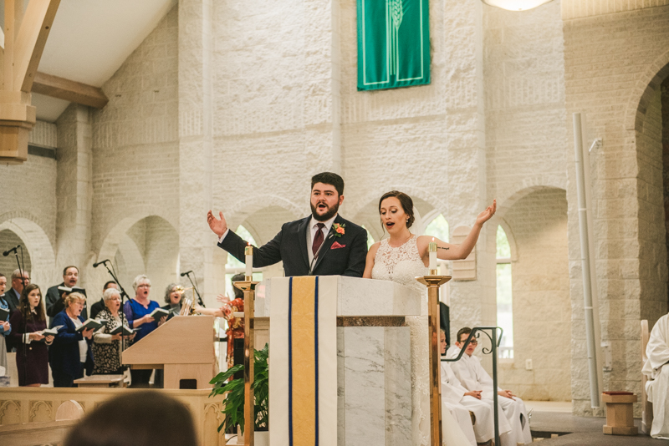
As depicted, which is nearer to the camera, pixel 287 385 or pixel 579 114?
pixel 287 385

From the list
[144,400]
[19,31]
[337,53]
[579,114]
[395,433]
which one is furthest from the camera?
[337,53]

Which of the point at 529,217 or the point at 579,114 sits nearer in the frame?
the point at 579,114

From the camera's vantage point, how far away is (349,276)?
3.74 metres

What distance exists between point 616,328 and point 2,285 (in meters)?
6.75

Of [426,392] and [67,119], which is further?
[67,119]

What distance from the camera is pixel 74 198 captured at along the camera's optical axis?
1302cm

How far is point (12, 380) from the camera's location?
22.6 ft

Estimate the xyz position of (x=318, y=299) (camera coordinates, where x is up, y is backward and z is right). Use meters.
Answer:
(-0.32, -3.26, -0.07)

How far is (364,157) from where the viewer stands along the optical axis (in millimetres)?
11578

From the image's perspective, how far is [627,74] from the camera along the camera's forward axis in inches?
375

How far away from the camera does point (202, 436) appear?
18.4 feet

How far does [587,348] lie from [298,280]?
6.64 m

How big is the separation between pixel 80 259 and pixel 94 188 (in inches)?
48.9

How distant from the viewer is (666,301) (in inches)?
394

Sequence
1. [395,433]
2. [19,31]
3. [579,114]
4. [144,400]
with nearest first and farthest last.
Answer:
1. [144,400]
2. [395,433]
3. [19,31]
4. [579,114]

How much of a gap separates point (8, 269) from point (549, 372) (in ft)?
31.4

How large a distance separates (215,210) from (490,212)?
9.02m

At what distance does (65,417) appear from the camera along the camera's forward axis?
297 centimetres

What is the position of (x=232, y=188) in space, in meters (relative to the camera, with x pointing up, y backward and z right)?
(0.54, -12.17, -1.59)

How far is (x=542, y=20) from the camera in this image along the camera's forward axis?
35.5ft

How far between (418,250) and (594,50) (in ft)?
22.4

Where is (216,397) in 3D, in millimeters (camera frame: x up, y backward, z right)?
(-1254, -5637, -851)
